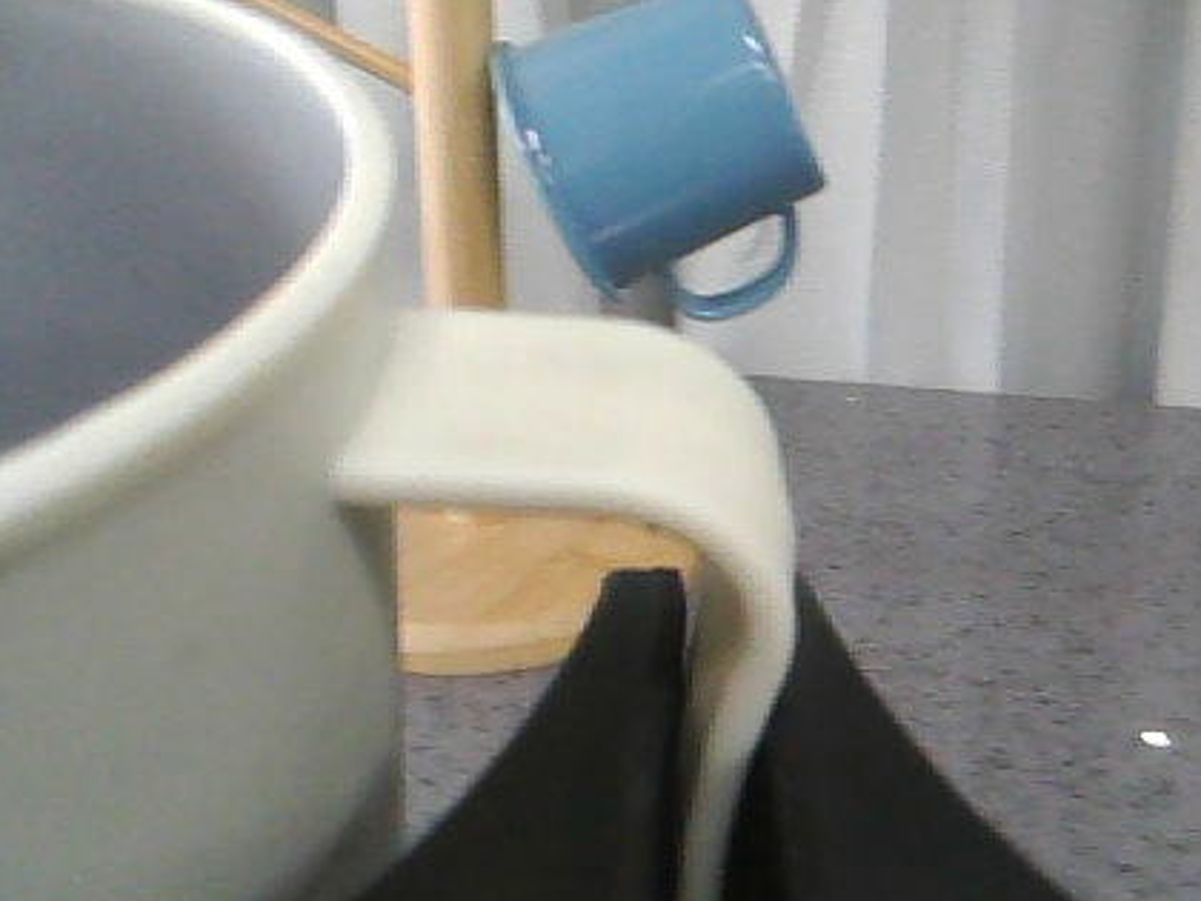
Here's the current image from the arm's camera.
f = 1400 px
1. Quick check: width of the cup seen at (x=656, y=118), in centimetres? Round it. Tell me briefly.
7 centimeters
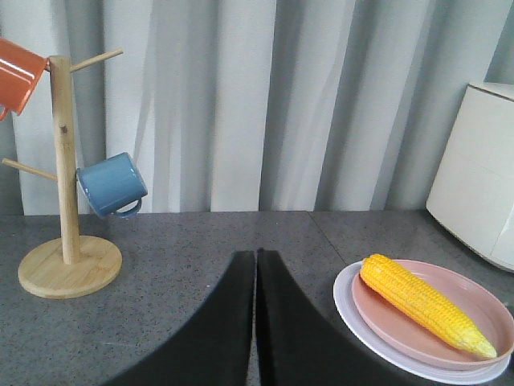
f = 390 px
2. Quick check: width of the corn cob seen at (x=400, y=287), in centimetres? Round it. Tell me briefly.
5 centimeters
